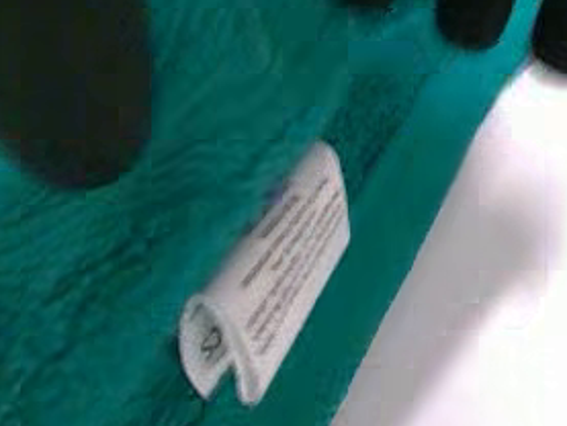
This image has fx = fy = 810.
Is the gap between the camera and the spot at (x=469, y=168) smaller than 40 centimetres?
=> yep
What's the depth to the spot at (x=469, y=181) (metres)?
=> 0.206 metres
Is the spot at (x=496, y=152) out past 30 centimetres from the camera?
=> nope
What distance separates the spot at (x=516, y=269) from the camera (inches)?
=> 7.6 inches
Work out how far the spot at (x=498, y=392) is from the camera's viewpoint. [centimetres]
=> 16.9 centimetres
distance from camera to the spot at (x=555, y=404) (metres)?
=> 0.173 metres
